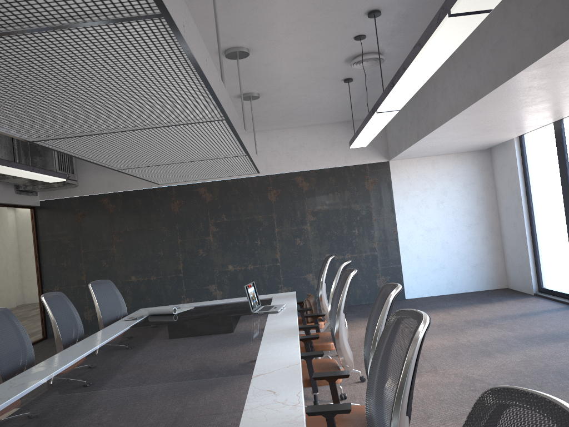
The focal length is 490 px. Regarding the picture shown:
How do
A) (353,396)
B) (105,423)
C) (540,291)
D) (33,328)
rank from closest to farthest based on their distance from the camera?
(105,423) → (353,396) → (540,291) → (33,328)

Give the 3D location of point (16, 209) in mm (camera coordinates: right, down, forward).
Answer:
(-4645, -63, 8537)

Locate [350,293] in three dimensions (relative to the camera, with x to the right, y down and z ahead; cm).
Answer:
(120, 147, 900)

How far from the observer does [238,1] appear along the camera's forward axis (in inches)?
154

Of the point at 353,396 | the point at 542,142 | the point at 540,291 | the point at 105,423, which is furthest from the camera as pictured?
the point at 540,291

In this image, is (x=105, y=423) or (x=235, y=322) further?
(x=235, y=322)

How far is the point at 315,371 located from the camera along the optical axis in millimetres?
3645

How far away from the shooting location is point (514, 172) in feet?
26.9

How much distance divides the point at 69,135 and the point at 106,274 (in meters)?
6.27

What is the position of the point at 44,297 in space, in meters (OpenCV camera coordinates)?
(-2.22, 0.77, 4.54)

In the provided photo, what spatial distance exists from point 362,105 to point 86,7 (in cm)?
671

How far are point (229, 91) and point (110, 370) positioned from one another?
410 cm

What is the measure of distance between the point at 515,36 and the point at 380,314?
2.76 m

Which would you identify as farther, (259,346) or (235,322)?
(235,322)

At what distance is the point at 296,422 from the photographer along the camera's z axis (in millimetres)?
1965

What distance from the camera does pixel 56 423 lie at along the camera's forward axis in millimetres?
2275

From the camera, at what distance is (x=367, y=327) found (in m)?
2.84

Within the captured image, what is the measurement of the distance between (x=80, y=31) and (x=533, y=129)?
6.85 m

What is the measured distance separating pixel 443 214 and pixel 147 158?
20.1 ft

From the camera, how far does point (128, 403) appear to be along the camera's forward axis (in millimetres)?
2454

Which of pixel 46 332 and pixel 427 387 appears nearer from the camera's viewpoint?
pixel 427 387

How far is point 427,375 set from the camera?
4639 mm

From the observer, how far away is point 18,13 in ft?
5.25
